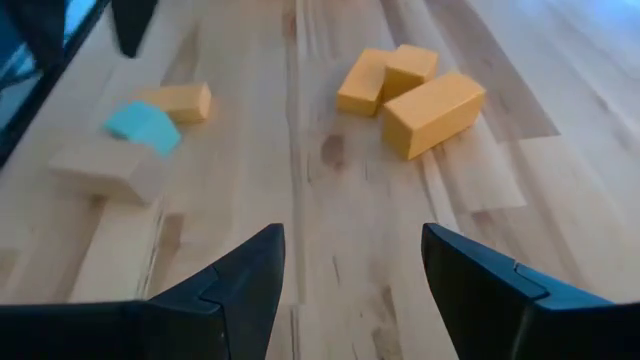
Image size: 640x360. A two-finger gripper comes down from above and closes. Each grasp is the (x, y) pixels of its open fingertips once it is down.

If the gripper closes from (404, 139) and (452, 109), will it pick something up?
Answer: No

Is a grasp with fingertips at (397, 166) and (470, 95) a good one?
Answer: Yes

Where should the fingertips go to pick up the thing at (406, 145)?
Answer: [[379, 153], [486, 105]]

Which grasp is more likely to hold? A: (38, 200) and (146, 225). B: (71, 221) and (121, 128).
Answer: B

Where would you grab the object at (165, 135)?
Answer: [[66, 199], [182, 122]]

